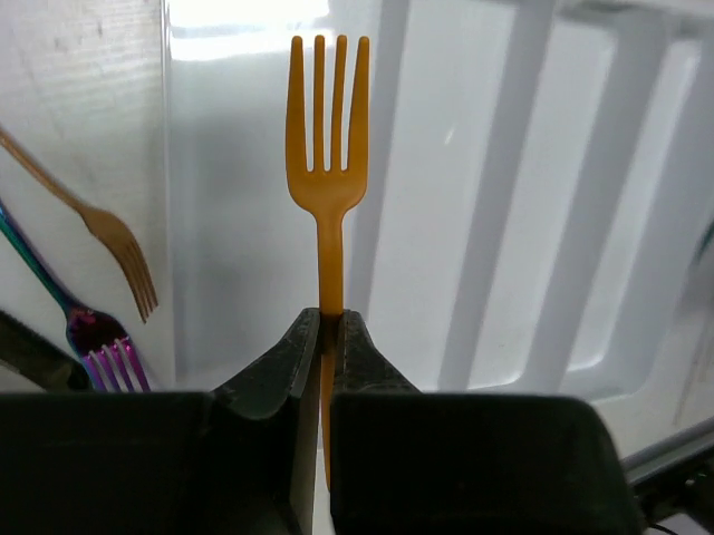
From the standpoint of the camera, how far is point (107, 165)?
0.666 ft

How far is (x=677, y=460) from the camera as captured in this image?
0.50m

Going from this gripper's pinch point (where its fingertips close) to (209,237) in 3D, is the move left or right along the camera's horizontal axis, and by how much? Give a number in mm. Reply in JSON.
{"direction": "left", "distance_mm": 68}

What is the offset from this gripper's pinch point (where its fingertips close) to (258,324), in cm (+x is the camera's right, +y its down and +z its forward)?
(-4.8, 1.4, 10.7)

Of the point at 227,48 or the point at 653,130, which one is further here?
the point at 653,130

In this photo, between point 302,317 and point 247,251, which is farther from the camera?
point 247,251

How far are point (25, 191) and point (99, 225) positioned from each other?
33 mm

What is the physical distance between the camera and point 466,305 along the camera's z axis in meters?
0.31

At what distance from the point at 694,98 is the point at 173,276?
36.9cm

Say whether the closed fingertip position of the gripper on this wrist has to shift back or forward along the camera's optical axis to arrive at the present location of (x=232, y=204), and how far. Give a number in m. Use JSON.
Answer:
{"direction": "forward", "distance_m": 0.077}

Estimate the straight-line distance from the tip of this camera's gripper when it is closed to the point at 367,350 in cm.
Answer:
4.6

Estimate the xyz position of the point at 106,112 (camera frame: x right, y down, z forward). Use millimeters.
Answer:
(-109, -72, 195)

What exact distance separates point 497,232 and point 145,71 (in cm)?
22.4

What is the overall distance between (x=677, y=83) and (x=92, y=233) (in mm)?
384

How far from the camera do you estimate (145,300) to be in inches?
9.10

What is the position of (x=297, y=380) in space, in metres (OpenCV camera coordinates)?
(-0.010, 0.022, 0.088)

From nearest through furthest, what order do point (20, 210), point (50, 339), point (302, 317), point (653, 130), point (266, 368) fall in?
1. point (266, 368)
2. point (302, 317)
3. point (20, 210)
4. point (50, 339)
5. point (653, 130)

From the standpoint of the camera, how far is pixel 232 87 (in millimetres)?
207

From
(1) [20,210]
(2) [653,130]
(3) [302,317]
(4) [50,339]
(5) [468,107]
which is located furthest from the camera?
(2) [653,130]

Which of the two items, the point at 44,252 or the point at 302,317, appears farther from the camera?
the point at 44,252

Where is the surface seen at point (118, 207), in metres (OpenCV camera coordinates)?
(-0.112, -0.031, 0.211)

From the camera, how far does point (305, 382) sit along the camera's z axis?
91mm

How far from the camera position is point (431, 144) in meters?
0.25

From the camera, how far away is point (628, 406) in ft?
1.42

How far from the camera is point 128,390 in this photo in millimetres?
243

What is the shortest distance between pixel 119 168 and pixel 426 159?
0.534 feet

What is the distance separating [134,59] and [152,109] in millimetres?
21
